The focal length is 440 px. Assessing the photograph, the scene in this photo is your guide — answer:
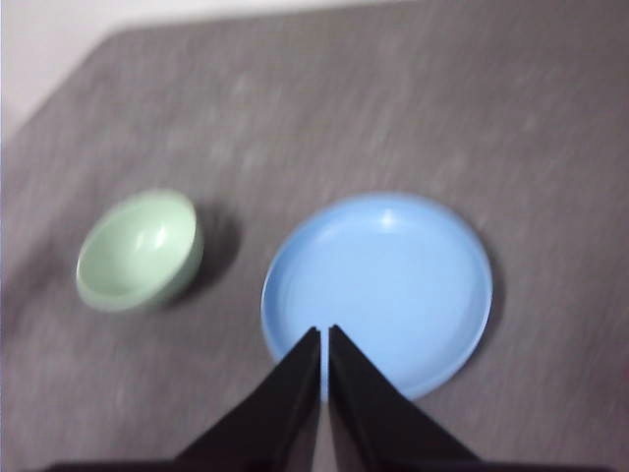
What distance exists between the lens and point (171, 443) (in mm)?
383

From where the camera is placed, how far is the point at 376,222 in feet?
1.47

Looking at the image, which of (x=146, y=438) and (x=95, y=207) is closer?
(x=146, y=438)

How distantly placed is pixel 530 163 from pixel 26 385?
56.4 cm

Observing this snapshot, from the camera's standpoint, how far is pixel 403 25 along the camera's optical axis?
0.63m

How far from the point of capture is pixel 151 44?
832 millimetres

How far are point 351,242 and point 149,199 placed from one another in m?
0.23

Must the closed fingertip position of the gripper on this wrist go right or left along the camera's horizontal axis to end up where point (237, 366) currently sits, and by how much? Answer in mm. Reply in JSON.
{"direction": "left", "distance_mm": 79}

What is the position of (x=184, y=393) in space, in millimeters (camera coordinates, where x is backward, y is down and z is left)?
(-406, 145, 126)

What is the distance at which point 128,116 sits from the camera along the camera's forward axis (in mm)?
710

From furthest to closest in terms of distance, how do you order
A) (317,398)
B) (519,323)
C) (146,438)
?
1. (146,438)
2. (519,323)
3. (317,398)

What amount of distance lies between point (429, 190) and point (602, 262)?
0.17 m

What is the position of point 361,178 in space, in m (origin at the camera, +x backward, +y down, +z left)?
(-0.494, -0.063, -0.043)

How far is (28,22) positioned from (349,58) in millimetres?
764

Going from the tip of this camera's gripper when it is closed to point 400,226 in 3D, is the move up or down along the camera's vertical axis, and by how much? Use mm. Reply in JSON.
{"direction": "up", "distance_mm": 37}

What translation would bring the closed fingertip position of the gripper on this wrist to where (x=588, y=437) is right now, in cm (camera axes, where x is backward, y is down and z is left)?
(-17.9, 10.8, -18.0)

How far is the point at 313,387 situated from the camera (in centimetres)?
9.8

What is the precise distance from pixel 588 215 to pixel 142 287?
446 millimetres

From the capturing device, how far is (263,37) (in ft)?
2.38

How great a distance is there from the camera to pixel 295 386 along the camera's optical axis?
0.09m

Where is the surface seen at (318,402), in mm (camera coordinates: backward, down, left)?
(-114, 43, 1)

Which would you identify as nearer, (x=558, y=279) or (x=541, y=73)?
(x=558, y=279)

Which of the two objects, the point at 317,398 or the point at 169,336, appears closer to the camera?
the point at 317,398

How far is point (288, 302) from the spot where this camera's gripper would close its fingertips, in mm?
302

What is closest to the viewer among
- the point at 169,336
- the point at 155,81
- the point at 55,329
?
the point at 169,336

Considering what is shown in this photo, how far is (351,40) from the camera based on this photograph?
64.6 centimetres
